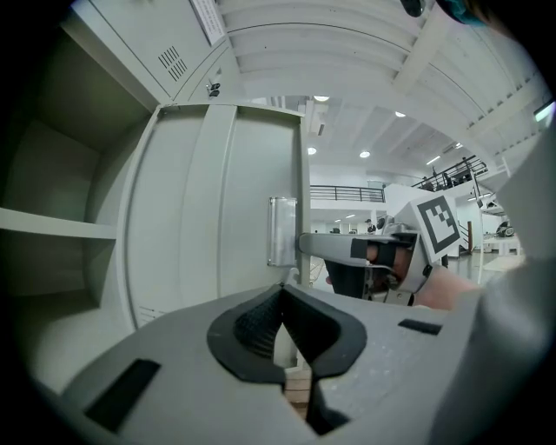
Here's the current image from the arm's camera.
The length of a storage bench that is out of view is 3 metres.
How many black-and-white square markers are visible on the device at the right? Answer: One marker
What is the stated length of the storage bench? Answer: 3 metres
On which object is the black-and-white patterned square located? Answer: On the white device at the right
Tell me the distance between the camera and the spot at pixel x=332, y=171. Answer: It's roughly 6.42m from the lens.
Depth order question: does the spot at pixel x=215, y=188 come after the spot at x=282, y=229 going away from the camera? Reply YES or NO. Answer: NO.
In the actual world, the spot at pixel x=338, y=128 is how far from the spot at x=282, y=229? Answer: Close to 5.81m.
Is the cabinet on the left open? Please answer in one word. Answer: Yes
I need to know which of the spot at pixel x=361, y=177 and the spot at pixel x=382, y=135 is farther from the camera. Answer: The spot at pixel x=361, y=177 is deeper.
